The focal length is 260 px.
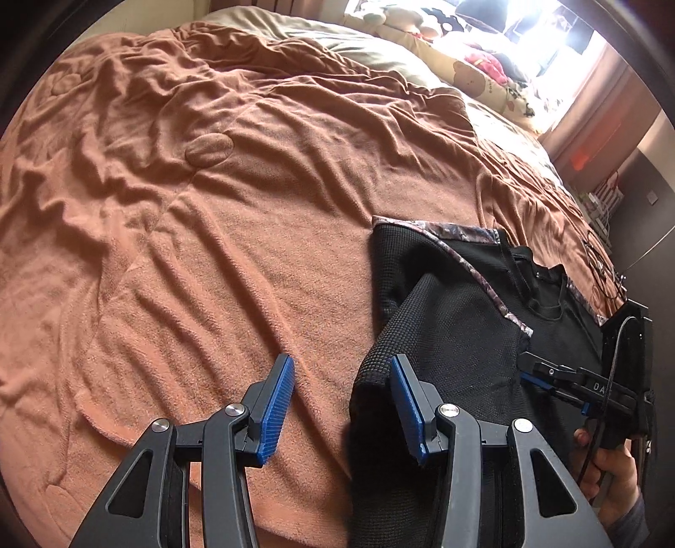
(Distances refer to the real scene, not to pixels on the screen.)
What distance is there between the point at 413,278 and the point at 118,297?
24.3 centimetres

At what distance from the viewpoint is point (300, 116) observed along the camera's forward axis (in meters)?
0.271

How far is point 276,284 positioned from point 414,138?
0.992 ft

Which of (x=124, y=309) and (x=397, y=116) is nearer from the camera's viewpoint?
(x=124, y=309)

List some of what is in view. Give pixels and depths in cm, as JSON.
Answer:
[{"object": "black waffle-knit shirt", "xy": [464, 329], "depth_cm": 21.1}, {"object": "orange blanket", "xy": [210, 252], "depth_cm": 18.4}]

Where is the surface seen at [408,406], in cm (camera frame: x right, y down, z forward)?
(2.4, 4.1, 8.3)

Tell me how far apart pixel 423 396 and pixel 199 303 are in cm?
15.0

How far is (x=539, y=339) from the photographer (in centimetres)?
24.6

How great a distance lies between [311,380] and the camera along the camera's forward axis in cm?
15.7

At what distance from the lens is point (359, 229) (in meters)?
0.245

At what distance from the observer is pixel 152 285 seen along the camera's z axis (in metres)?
0.155

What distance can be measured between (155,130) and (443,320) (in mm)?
378

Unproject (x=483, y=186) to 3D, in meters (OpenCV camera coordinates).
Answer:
(0.221, -0.162, 0.329)

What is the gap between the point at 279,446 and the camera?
0.429 feet

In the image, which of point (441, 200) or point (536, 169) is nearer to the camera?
point (441, 200)

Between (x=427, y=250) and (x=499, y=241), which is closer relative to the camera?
(x=427, y=250)

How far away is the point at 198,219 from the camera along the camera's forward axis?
19.0cm

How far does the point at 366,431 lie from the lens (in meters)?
0.136
